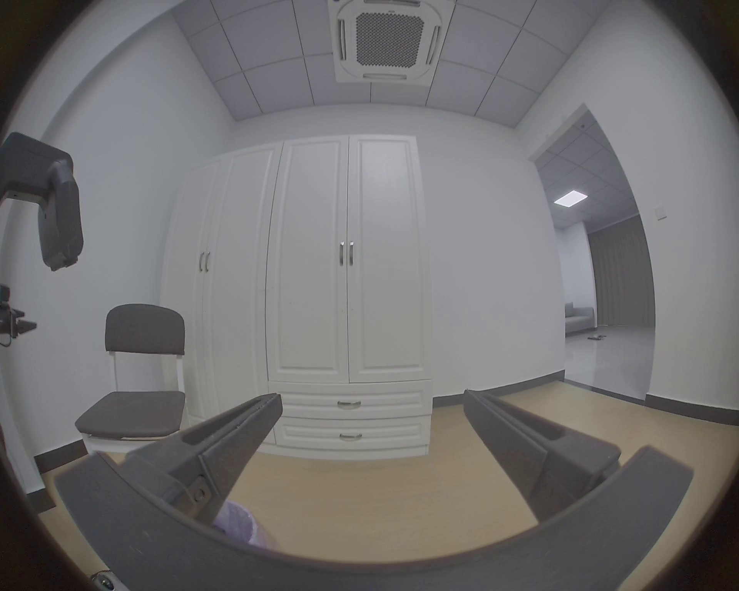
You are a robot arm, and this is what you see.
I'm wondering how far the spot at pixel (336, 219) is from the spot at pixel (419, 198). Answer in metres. about 0.434 m
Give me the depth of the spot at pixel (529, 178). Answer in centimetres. about 159.2 cm
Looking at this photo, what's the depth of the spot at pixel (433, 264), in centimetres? about 147.8 cm
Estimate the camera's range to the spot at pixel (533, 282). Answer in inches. about 58.9 in
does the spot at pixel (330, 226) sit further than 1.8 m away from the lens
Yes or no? no
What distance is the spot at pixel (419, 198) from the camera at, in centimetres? about 94.3 cm
